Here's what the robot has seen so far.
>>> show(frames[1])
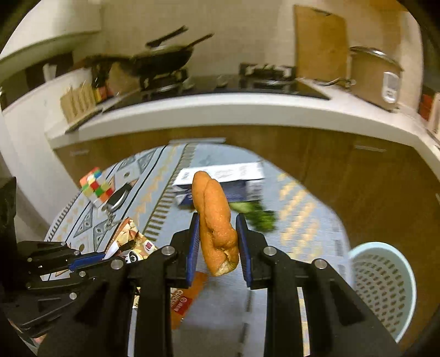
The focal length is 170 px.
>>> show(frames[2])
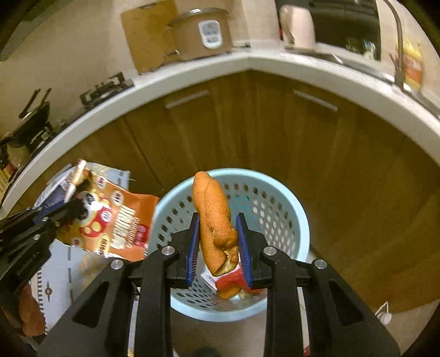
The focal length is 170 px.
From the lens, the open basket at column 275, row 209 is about thirty-one centimetres away.
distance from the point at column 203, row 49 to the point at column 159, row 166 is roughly fifty centimetres
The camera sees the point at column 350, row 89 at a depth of twenty-four centimetres.
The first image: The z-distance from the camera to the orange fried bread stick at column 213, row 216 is eleven centimetres.
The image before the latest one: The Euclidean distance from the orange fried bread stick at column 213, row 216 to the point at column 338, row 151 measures forty-five centimetres.
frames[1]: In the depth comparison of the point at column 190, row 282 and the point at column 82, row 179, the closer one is the point at column 190, row 282.
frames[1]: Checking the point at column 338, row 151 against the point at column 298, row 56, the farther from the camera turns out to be the point at column 298, row 56.
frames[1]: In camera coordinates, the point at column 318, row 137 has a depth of thirty-seven centimetres.
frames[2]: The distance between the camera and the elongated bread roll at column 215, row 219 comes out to ten centimetres.
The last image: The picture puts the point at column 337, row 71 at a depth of twenty-five centimetres.
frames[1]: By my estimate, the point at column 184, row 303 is thirteen centimetres from the camera.
